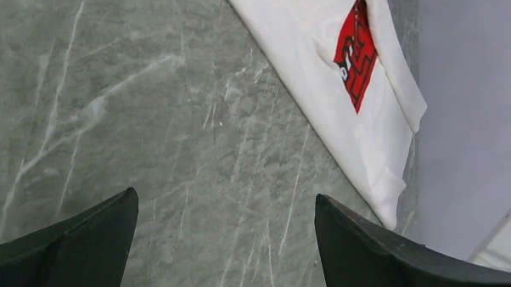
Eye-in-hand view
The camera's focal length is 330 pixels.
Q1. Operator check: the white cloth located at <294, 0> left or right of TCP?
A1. Hmm, right.

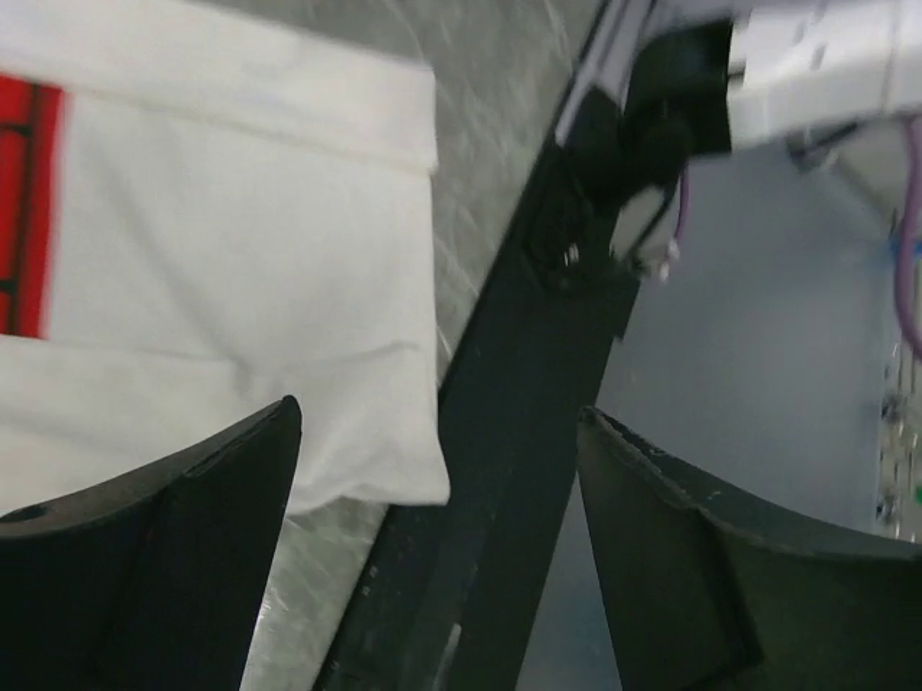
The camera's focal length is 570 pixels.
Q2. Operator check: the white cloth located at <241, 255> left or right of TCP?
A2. Hmm, left.

